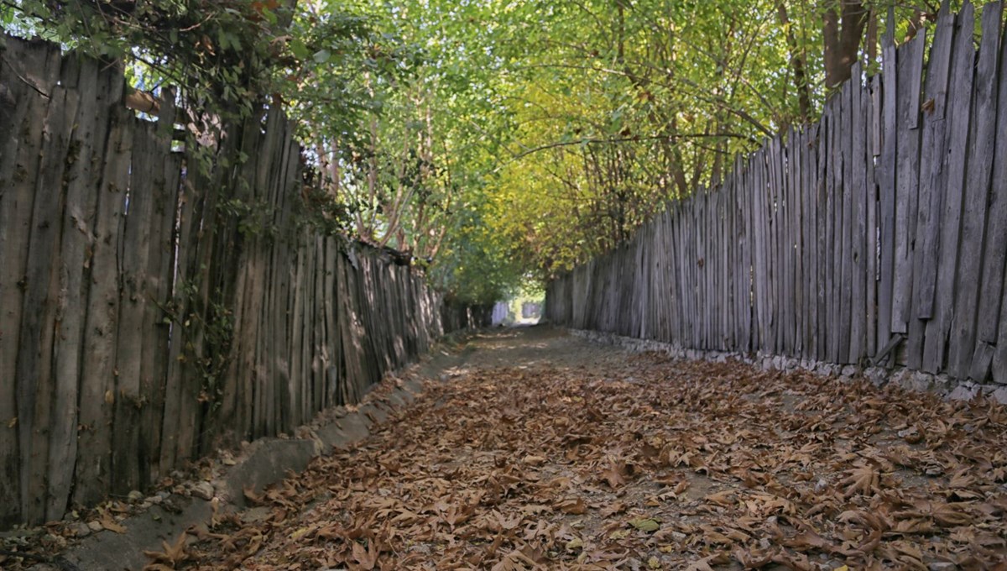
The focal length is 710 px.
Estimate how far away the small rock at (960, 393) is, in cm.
370.9
